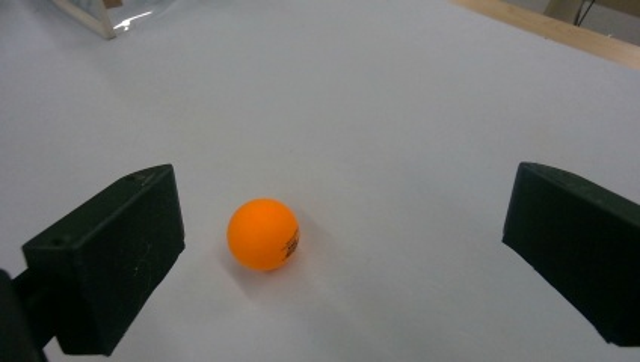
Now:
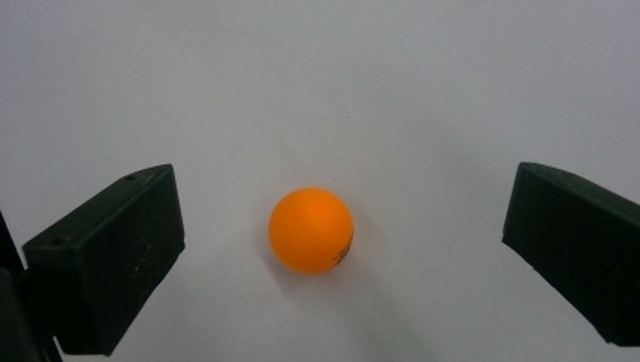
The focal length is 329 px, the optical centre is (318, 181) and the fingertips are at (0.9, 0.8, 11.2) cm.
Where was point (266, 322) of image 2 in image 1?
[232, 322]
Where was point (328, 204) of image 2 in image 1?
[275, 209]
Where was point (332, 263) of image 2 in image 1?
[282, 254]
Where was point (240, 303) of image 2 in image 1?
[208, 310]
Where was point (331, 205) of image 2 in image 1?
[277, 210]
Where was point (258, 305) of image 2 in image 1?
[225, 309]
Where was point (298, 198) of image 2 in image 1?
[248, 205]
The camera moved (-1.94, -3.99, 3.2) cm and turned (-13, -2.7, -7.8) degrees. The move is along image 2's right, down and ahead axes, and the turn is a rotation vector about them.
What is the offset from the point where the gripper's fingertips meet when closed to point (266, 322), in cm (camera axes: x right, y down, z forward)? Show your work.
Match in image 1: (232, 322)
Lens distortion: small
Without the rotation = (232, 322) rotated by (13, 2.7, 7.8) degrees = (241, 229)
Shift in y = 229 − 322 = -93 px
Pixels from centre = 229 − 181 = 48 px
Depth = (focal length × move down − pixels from centre × move ahead) / shift = (329 × (-3.99) − 48 × 3.2) / (-93) = (-1312.71 − 153.6) / (-93) = -1466.31 / (-93) = 15.8 cm
Right of the camera = (x − centre x) × depth / focal length = (266 − 318) × 15.8 / 329 = -2.5 cm
Down from the camera = (y − centre y) × depth / focal length = (322 − 181) × 15.8 / 329 = 6.8 cm
From the fingertips = (right, down, depth) − fingertips = (-2.5, 6.8, 15.8) − (0.9, 0.8, 11.2) = (-3.4, 6.0, 4.6) cm
Would closing now pinch that exact spot? no
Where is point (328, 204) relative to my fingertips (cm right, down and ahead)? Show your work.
Match in image 1: (275, 209)
Lens distortion: small
Without the rotation = (275, 209) rotated by (13, 2.7, 7.8) degrees = (292, 129)
Shift in y = 129 − 204 = -75 px
Pixels from centre = 129 − 181 = -52 px
Depth = (focal length × move down − pixels from centre × move ahead) / shift = (329 × (-3.99) − (-52) × 3.2) / (-75) = (-1312.71 − (-166.4)) / (-75) = -1146.31 / (-75) = 15.3 cm
Right of the camera = (x − centre x) × depth / focal length = (328 − 318) × 15.3 / 329 = 0.5 cm
Down from the camera = (y − centre y) × depth / focal length = (204 − 181) × 15.3 / 329 = 1.1 cm
From the fingertips = (right, down, depth) − fingertips = (0.5, 1.1, 15.3) − (0.9, 0.8, 11.2) = (-0.4, 0.3, 4.1) cm
Would closing now pinch that exact spot? no
